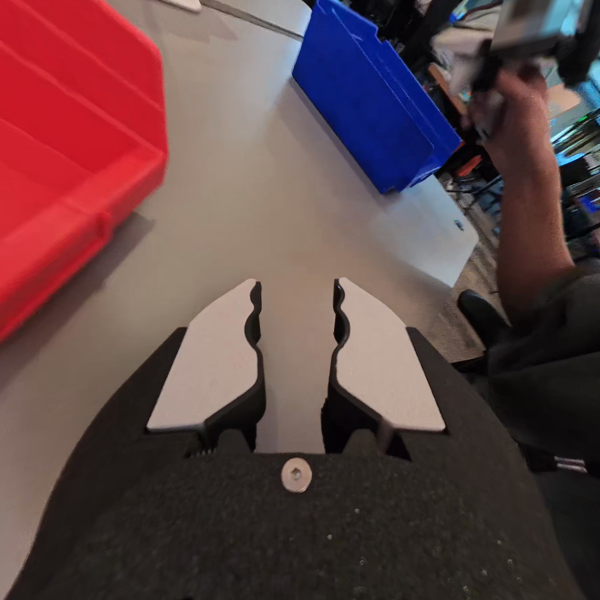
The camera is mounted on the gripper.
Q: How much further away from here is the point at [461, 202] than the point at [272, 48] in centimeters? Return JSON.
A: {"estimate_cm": 267.5}
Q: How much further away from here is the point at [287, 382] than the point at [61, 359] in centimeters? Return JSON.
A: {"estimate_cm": 6.8}
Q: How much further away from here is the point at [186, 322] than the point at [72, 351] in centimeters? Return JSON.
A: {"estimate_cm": 3.9}
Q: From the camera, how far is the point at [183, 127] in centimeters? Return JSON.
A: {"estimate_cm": 25.8}
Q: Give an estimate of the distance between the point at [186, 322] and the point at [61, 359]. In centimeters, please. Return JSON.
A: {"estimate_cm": 6.9}
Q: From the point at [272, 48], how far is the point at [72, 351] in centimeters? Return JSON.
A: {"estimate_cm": 56.2}
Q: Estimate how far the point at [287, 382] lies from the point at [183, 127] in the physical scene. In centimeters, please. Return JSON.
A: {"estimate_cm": 27.3}
